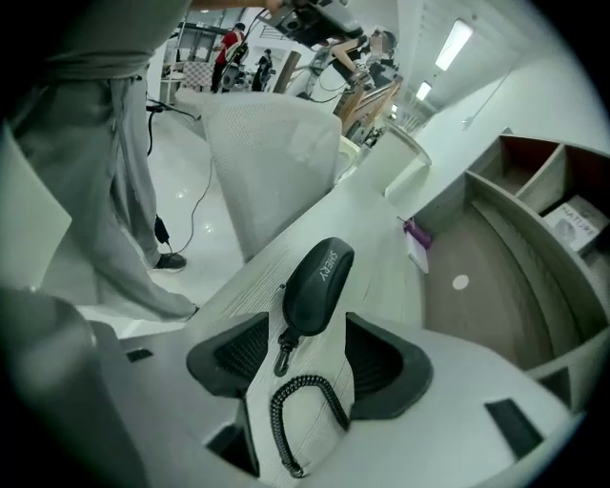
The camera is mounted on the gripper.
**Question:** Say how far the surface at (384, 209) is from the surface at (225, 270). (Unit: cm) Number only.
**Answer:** 92.8

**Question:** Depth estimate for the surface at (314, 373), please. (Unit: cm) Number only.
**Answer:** 15.5

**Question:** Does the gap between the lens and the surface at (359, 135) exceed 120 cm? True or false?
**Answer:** True.

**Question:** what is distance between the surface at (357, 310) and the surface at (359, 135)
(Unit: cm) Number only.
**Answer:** 391.4

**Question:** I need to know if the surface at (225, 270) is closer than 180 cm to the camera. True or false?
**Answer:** True.

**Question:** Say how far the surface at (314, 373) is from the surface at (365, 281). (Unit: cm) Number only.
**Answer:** 19.1

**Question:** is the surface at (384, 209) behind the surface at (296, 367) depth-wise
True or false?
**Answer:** True.

